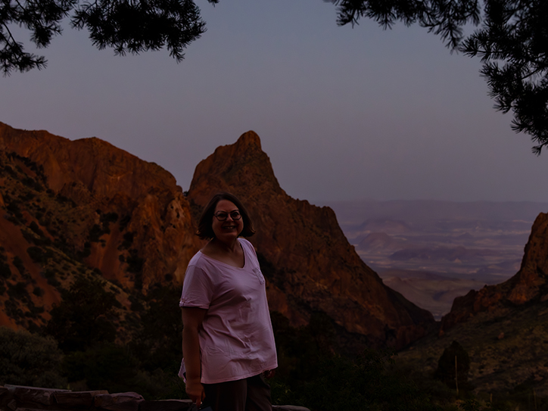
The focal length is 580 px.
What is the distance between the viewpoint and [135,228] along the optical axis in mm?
58045

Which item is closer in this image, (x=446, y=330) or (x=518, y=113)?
(x=518, y=113)

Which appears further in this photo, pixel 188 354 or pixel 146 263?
pixel 146 263

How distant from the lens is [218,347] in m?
2.73

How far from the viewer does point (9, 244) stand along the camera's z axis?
4055 centimetres

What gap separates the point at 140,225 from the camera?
58482 mm

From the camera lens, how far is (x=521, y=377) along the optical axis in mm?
31995

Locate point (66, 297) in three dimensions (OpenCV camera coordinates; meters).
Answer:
(-9.14, 4.10, 26.71)

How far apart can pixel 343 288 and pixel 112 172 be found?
3349 centimetres

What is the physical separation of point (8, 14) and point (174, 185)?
227 feet

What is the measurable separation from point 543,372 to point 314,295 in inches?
1729

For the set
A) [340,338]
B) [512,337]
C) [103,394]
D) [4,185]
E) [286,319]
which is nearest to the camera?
[103,394]

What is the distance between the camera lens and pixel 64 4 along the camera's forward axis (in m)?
5.28

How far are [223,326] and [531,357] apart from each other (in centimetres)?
3805

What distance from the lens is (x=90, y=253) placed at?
53591mm

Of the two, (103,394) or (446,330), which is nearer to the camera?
(103,394)

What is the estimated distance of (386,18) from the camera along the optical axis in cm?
454

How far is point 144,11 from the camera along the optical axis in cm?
486

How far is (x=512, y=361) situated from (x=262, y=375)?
37623mm

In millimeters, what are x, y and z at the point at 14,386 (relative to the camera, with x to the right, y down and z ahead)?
(-1884, 1323, 4436)

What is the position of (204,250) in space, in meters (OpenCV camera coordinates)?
(-0.33, 0.22, 2.86)

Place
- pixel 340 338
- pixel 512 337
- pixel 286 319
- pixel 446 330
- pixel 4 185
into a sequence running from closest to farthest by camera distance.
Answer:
pixel 286 319 < pixel 512 337 < pixel 4 185 < pixel 446 330 < pixel 340 338

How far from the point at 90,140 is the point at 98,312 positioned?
56.2 m
